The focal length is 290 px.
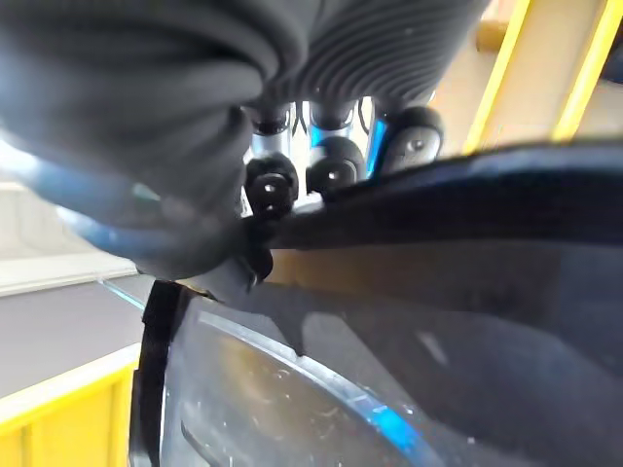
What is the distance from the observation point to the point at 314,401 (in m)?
0.105

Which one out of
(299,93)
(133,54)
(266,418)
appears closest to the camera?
(133,54)

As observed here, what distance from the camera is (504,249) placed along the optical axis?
0.232ft

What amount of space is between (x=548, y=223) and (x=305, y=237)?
0.194 feet

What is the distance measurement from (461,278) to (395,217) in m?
0.023

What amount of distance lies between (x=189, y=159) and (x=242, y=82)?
18 millimetres

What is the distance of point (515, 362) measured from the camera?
0.080 m

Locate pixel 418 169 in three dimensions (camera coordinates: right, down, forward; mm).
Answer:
(29, -19, 73)

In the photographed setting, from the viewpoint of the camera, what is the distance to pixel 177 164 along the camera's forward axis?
0.189ft

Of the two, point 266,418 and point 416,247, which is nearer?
point 416,247

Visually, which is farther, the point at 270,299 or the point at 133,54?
the point at 270,299

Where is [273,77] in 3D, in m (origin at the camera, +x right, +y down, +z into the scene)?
(-0.006, -0.035, 0.060)

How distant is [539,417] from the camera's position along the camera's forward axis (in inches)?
3.04

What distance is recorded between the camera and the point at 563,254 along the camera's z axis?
0.229 ft

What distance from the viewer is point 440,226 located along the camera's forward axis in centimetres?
7.2

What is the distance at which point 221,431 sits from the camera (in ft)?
0.439

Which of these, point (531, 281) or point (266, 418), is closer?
point (531, 281)

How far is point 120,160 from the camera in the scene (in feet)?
0.168

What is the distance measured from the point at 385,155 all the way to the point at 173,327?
12.3 cm

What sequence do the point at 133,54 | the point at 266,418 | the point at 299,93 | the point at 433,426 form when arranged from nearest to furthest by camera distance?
the point at 133,54
the point at 299,93
the point at 433,426
the point at 266,418

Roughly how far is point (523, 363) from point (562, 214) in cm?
4.1

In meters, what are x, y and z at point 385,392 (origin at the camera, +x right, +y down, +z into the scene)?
(0.028, 0.050, 0.097)

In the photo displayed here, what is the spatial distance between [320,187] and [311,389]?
0.234ft
